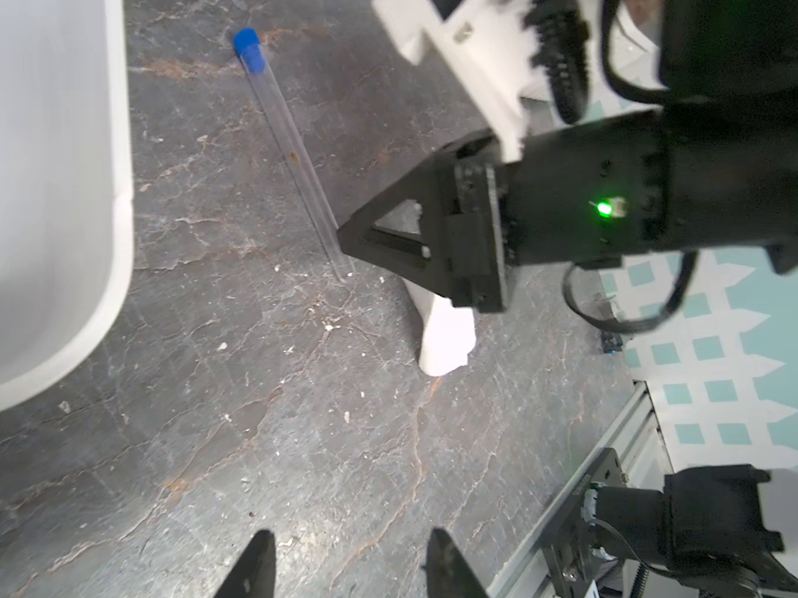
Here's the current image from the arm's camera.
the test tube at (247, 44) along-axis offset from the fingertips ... 23.9 centimeters
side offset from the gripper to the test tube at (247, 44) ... left 6.3 centimeters
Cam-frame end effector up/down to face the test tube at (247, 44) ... up
